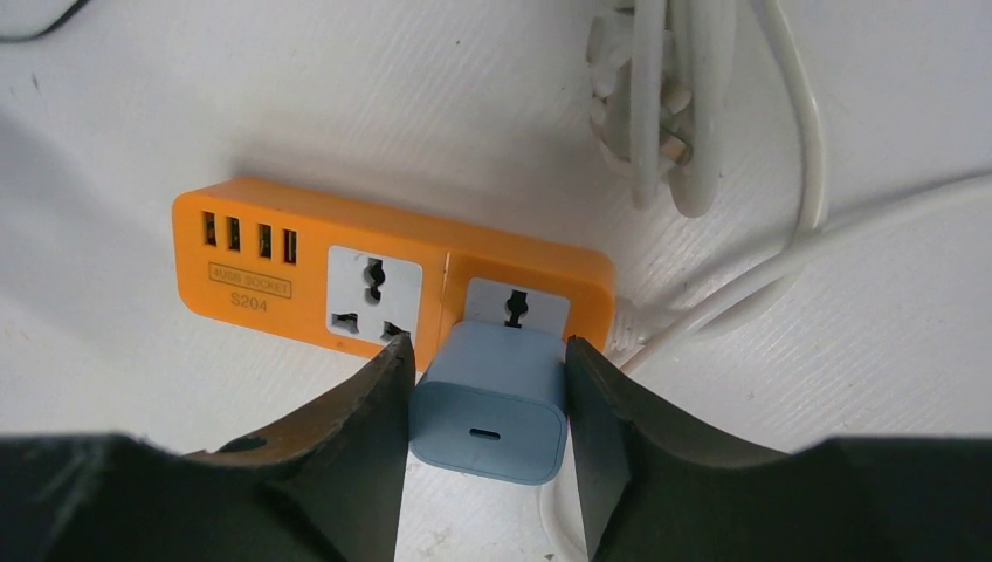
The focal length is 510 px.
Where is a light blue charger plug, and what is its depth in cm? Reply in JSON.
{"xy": [487, 403], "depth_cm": 12.9}
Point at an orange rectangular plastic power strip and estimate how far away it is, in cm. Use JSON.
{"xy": [256, 227], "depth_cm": 17.3}
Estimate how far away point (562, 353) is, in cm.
15.4
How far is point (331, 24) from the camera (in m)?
0.18
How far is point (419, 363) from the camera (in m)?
0.18
